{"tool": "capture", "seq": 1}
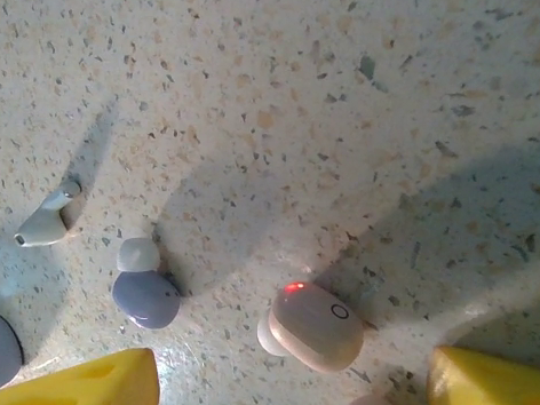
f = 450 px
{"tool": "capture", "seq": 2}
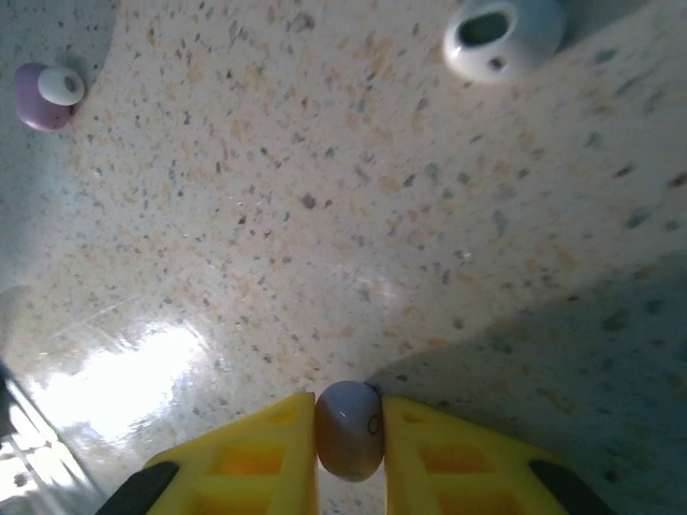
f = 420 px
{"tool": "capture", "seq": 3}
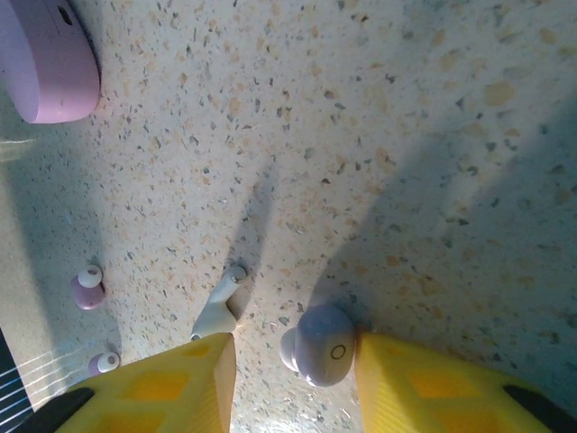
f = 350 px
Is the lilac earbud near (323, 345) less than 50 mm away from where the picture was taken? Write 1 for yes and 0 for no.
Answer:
0
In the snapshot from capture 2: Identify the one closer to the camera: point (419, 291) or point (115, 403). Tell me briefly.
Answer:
Point (419, 291) is nearer the lens.
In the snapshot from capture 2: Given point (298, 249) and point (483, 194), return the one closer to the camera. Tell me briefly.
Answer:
Point (483, 194) is closer to the camera.
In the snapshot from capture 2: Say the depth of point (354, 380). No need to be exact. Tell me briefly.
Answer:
Close to 99 mm.
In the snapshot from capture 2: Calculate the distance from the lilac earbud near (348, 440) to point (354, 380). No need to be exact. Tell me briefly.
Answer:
Approximately 16 mm.
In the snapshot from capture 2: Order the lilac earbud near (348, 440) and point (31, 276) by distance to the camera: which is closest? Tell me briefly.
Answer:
the lilac earbud near (348, 440)
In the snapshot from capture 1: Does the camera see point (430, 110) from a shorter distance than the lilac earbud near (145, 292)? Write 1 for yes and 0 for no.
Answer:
1
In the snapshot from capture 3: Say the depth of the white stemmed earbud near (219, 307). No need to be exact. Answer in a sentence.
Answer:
The camera is 123 mm from the white stemmed earbud near (219, 307).
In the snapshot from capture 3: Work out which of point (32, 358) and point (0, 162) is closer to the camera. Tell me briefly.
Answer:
That's point (0, 162).
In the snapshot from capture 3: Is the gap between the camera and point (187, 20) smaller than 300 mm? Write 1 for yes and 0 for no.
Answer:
1
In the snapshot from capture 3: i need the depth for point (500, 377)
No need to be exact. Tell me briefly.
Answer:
Approximately 65 mm.
